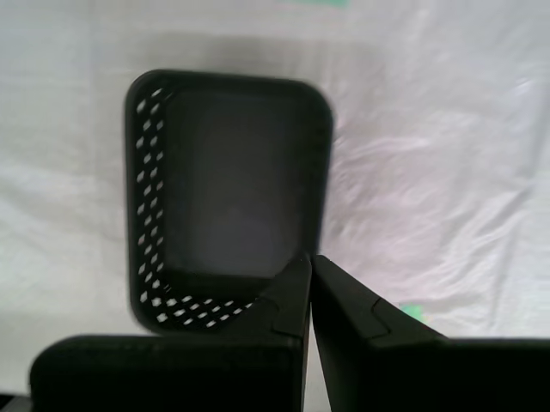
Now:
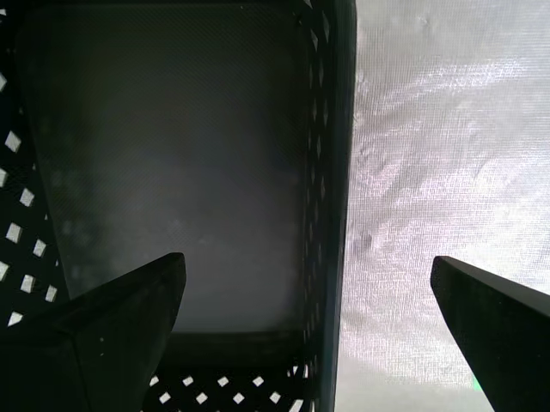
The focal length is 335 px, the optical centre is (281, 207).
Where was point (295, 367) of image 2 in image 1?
hidden
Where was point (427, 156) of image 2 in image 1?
[375, 184]
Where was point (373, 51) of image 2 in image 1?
[349, 127]
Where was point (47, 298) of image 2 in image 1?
[157, 243]
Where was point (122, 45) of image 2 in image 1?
[221, 112]
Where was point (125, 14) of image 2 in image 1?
[225, 98]
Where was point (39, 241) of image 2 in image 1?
[161, 209]
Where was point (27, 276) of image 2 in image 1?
[155, 227]
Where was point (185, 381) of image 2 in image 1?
[226, 302]
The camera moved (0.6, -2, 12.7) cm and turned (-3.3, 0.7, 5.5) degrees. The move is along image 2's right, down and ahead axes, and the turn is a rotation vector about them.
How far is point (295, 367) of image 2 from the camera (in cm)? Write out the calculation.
Match in image 1: hidden, so can't triangulate
Depth ≈ 17.4 cm
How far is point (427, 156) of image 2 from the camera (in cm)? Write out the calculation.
Match in image 1: (375, 184)
Lens distortion: small
Corrected for the turn = (375, 184) rotated by (3.3, -0.7, -5.5) degrees = (368, 156)
Parallax in x = 368 − 427 = -59 px
Pixels from centre = 368 − 281 = 87 px
Depth = (focal length × move right − pixels from centre × move ahead) ÷ parallax = (335 × 0.6 − 87 × 12.7) ÷ (-59) = (201 − 1104.9) ÷ (-59) = -903.9 ÷ (-59) = 15.3 cm
